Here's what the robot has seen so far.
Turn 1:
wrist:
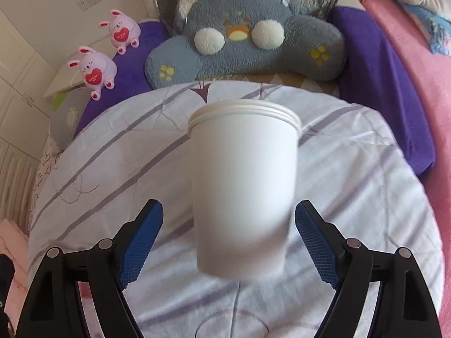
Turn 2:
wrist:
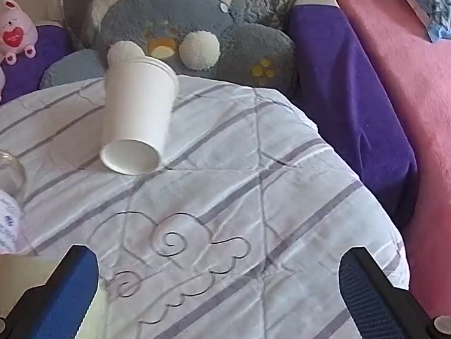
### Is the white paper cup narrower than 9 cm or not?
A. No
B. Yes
B

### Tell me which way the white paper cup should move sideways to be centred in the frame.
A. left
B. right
B

